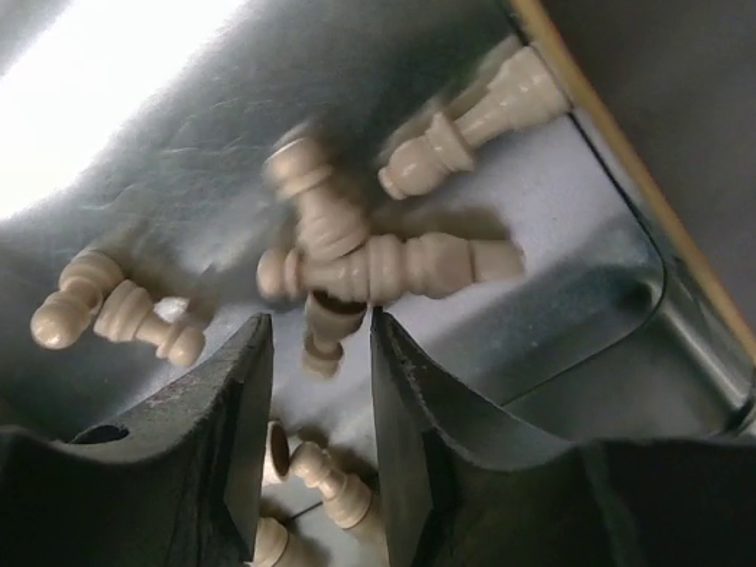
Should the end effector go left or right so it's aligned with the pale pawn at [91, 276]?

Left, I think.

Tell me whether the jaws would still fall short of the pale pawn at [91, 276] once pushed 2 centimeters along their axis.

Nope

